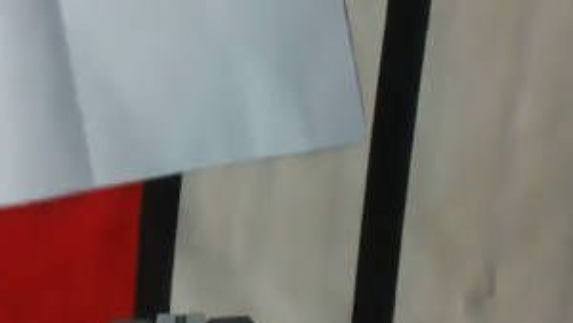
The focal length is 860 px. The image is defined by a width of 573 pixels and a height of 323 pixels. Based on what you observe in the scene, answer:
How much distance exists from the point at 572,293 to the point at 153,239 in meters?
0.20

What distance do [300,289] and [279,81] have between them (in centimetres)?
10.2

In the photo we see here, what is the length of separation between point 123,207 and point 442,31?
0.574ft

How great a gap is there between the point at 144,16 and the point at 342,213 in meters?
0.14

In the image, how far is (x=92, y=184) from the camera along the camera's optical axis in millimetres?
423

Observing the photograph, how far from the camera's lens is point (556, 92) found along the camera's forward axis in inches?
16.21

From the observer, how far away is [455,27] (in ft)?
1.34

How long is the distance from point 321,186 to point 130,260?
0.333 ft

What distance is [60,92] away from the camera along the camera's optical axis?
16.35 inches

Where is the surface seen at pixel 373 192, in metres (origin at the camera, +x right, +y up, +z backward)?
(0.041, -0.014, -0.421)

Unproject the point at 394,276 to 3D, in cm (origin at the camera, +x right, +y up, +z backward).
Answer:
(5.1, -5.4, -42.8)

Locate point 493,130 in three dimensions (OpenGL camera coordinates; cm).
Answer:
(9.6, 1.5, -41.6)

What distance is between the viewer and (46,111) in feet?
1.37

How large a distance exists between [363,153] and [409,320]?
83mm

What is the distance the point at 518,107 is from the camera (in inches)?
16.27

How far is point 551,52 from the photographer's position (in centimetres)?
40.9

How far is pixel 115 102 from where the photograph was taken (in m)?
0.42

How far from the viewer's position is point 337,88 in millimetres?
414
